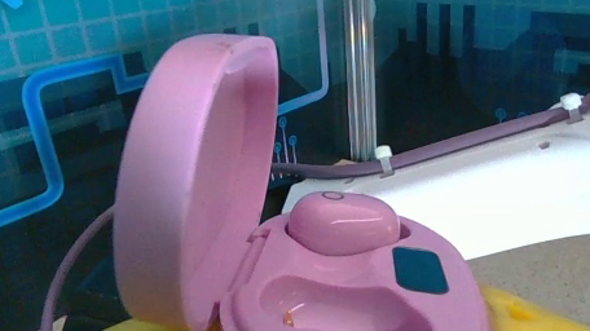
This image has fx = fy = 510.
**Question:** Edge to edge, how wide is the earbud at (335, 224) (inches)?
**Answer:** 0.4 inches

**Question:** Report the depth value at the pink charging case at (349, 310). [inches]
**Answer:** 3.0 inches

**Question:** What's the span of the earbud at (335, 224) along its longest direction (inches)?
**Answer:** 0.8 inches

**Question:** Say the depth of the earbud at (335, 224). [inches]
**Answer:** 3.5 inches

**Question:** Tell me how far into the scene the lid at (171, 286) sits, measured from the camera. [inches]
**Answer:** 2.2 inches

